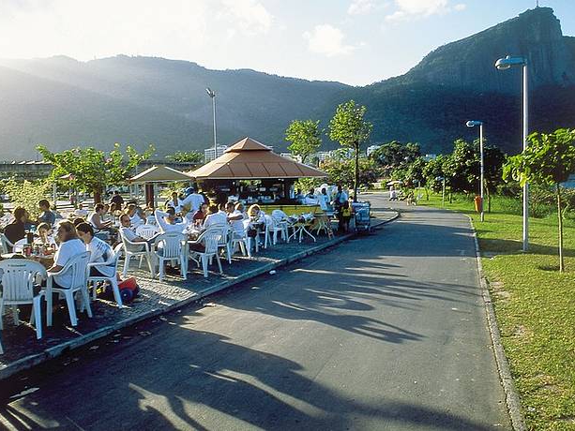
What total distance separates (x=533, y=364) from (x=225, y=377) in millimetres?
3049

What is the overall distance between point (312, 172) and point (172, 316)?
13994 millimetres

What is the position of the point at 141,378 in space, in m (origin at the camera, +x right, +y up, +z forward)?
(-1.42, -1.59, 5.17)

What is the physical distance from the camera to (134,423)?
13.7 ft

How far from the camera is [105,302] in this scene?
26.6 feet

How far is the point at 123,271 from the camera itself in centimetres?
1095

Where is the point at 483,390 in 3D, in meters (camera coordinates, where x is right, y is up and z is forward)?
(1.77, -1.58, 4.89)

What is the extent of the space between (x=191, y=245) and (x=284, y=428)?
22.4 feet

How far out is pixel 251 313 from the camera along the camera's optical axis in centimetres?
779

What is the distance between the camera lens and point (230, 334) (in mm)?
6697

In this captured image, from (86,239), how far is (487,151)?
30.2 metres

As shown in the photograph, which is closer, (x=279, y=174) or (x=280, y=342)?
(x=280, y=342)

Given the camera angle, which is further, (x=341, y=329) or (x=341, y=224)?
(x=341, y=224)

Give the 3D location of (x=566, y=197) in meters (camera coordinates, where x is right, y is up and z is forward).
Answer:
(16.12, 1.06, 31.53)

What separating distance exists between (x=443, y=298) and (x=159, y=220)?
6.77 meters

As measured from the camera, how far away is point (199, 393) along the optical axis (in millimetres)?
4788

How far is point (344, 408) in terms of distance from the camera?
4.46m

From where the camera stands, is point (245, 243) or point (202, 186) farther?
point (202, 186)

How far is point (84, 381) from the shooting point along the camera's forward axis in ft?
16.8

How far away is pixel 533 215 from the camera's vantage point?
97.1ft

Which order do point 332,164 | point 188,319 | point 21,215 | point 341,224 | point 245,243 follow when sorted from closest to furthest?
point 188,319 → point 21,215 → point 245,243 → point 341,224 → point 332,164

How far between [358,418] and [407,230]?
1677cm

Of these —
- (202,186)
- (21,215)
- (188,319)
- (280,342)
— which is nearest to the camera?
(280,342)
